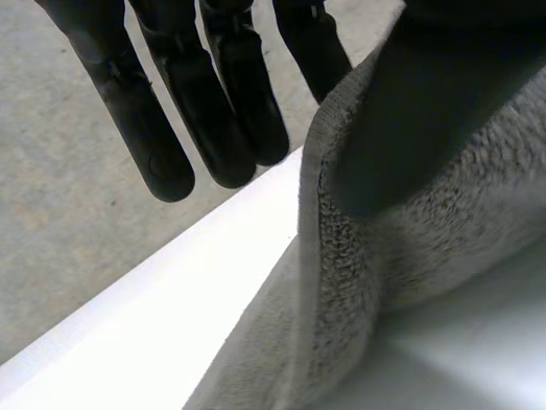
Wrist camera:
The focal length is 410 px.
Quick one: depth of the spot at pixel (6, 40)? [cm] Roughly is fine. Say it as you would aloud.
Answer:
Fifty-six centimetres
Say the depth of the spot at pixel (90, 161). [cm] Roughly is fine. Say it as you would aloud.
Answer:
Sixty-one centimetres
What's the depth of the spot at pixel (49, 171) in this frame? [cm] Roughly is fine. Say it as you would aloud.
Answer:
Fifty-nine centimetres
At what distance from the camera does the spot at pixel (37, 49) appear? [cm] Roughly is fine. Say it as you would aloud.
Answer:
Fifty-seven centimetres
